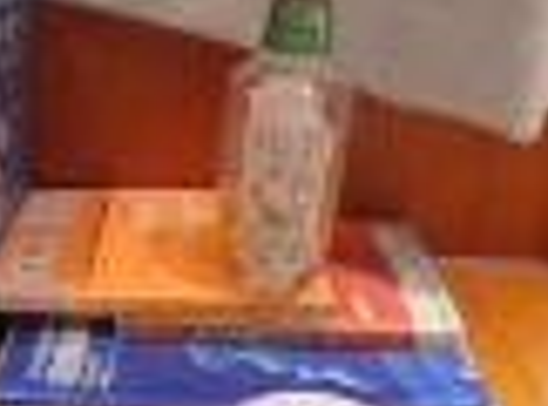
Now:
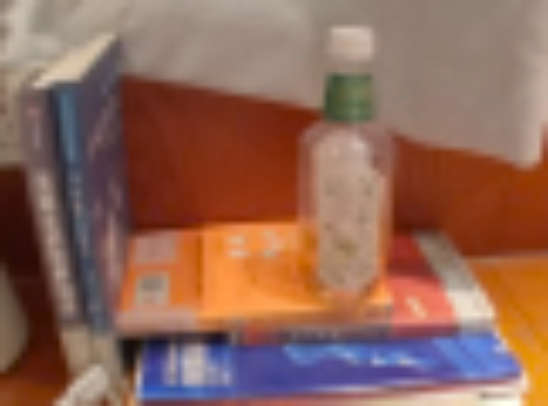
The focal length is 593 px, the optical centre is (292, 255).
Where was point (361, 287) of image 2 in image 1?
[293, 276]
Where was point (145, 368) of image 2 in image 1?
[8, 355]
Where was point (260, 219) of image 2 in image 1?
[186, 186]
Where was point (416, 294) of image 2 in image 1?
[363, 293]
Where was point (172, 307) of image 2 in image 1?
[50, 281]
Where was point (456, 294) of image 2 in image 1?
[416, 298]
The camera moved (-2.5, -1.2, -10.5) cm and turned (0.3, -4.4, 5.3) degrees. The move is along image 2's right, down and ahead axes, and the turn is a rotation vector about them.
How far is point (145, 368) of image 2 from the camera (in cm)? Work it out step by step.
Same point in image 1: (8, 355)
Lens distortion: too large to triangulate
Depth by eye ≈ 43.0 cm
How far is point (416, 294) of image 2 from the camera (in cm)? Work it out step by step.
Same point in image 1: (363, 293)
Lens distortion: small
Without the rotation = (363, 293) rotated by (-0.3, 4.4, -5.3) degrees = (413, 288)
Parallax in y = 288 - 294 = -6 px, too small to triangulate
Depth by eye ≈ 49.5 cm
